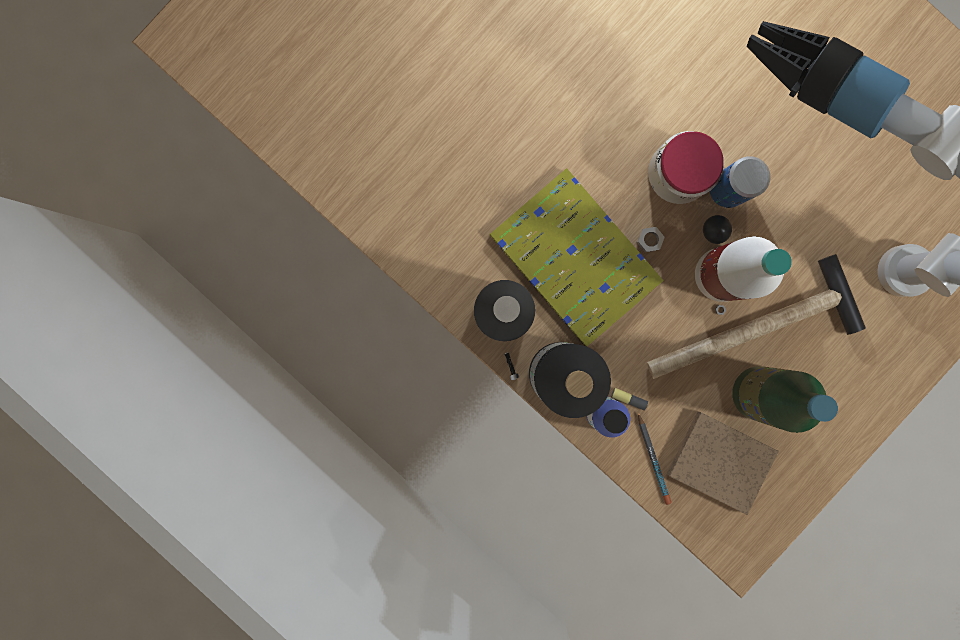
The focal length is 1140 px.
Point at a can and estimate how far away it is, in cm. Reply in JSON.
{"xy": [741, 182], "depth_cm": 146.0}
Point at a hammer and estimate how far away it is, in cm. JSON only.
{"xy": [772, 322], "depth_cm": 156.7}
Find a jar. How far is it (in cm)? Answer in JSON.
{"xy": [686, 167], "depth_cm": 149.0}
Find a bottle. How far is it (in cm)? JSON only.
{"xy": [742, 270], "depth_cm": 137.3}
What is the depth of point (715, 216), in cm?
156.5
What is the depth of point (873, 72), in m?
1.23
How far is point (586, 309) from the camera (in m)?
1.58
